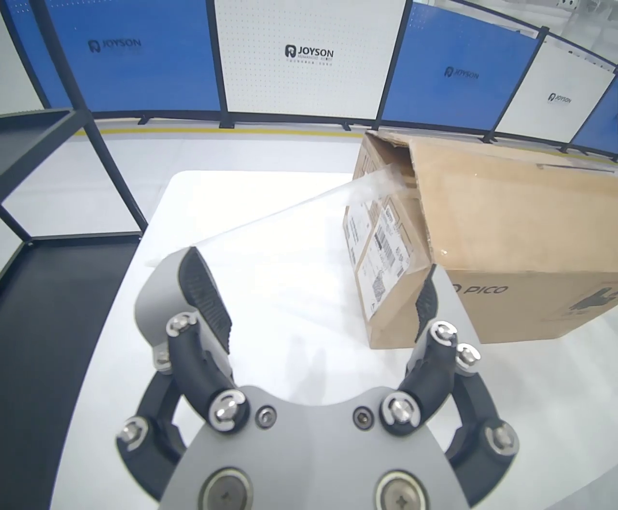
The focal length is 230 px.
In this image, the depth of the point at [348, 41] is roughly 186 cm.
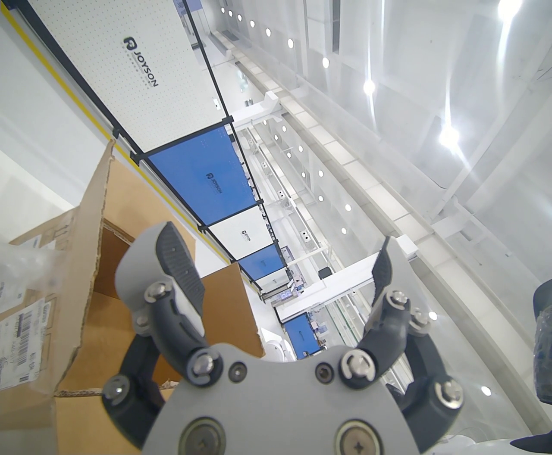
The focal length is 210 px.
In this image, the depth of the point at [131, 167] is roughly 214 cm.
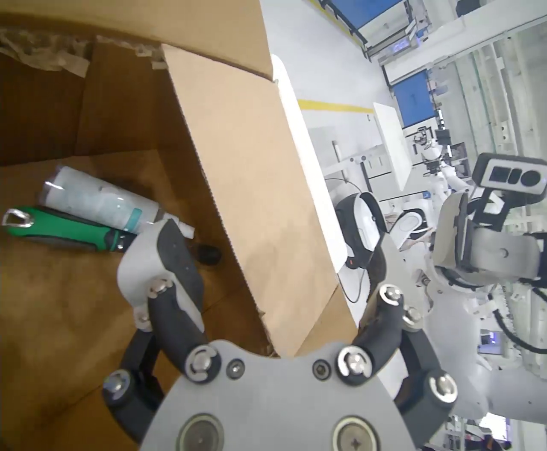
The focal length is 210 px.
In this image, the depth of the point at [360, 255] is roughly 179 cm.
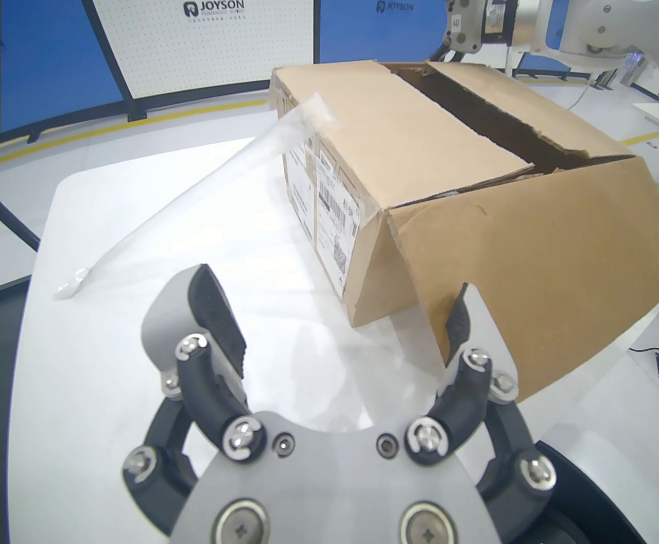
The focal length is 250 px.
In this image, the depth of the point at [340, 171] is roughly 17 cm.
